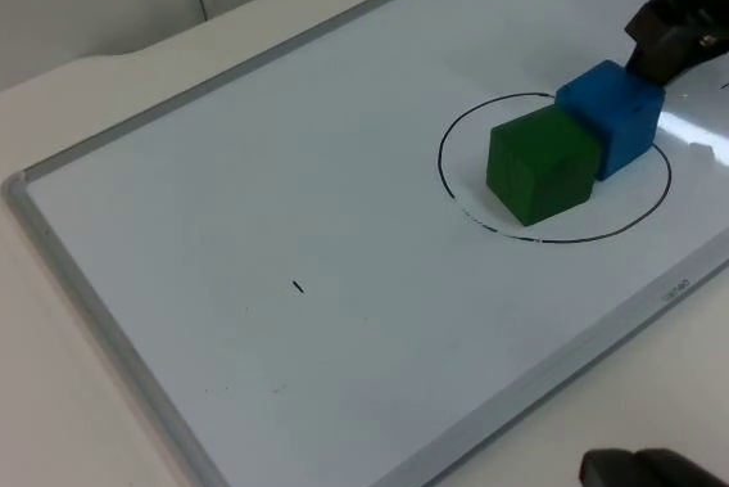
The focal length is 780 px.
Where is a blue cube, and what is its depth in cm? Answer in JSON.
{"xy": [616, 103], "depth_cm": 50.6}
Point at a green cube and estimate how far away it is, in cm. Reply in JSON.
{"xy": [544, 157], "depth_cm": 48.6}
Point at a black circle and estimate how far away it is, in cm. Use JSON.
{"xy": [521, 238], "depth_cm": 51.2}
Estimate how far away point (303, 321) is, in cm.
48.7
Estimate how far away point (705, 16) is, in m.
0.457
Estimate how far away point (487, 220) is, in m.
0.524
